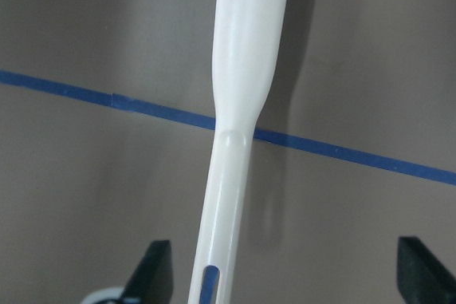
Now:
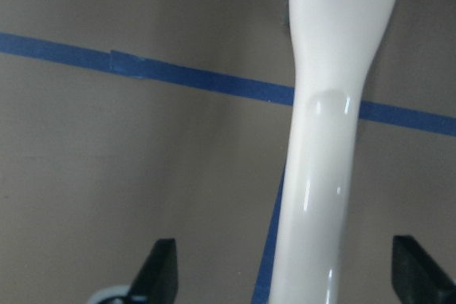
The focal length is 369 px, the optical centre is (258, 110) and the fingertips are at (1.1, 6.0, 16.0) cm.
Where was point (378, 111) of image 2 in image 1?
[291, 140]
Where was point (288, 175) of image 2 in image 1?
[207, 188]
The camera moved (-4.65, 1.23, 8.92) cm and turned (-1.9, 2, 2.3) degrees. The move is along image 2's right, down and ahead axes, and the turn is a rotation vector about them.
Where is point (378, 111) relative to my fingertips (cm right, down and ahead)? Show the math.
Same point in image 1: (291, 140)
Lens distortion: small
Corrected for the turn = (291, 140) rotated by (1.9, -2, -2.3) degrees = (279, 127)
Parallax in x = 279 - 378 = -99 px
Pixels from centre = 279 - 258 = 21 px
Depth = (focal length × move right - pixels from centre × move ahead) / parallax = (369 × (-4.65) - 21 × 8.92) / (-99) = (-1715.85 - 187.32) / (-99) = -1903.17 / (-99) = 19.2 cm
Right of the camera = (x - centre x) × depth / focal length = (378 - 258) × 19.2 / 369 = 6.2 cm
Down from the camera = (y - centre y) × depth / focal length = (111 - 110) × 19.2 / 369 = 0.1 cm
From the fingertips = (right, down, depth) - fingertips = (6.2, 0.1, 19.2) - (1.1, 6.0, 16.0) = (5.1, -5.9, 3.2) cm
Between the fingers? no
